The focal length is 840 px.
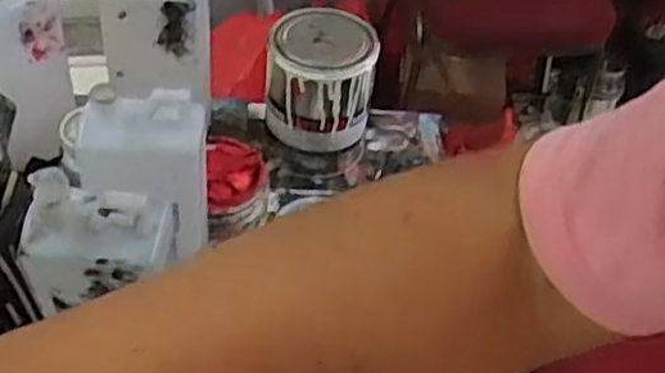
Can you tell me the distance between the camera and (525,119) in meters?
2.213

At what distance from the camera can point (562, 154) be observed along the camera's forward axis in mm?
321

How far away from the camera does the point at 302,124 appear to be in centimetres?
84.5

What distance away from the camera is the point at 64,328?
0.924 feet

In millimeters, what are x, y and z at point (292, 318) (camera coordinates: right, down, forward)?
(-15, 48, 301)

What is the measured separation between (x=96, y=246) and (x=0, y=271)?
0.106 m

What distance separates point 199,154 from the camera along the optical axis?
2.095 ft

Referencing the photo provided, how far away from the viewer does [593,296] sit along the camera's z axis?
317 mm

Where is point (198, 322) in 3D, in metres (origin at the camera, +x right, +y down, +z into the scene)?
(-0.047, 0.047, 0.289)

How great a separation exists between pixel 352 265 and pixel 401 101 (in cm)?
188.5

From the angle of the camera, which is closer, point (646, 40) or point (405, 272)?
point (405, 272)

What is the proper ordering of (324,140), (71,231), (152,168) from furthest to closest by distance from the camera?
(324,140)
(152,168)
(71,231)

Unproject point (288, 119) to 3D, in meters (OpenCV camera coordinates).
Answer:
(-0.045, -0.068, 0.844)

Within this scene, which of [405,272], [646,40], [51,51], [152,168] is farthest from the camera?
[646,40]

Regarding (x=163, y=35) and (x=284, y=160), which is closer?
(x=163, y=35)

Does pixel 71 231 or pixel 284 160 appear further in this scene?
pixel 284 160

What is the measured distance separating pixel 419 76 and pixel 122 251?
1.612m

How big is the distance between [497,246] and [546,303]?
32mm

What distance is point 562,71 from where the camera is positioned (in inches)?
92.48

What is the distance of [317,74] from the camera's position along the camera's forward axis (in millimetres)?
799

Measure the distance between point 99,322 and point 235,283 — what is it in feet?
0.162

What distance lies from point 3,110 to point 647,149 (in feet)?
0.961

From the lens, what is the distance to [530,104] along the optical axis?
7.382 feet
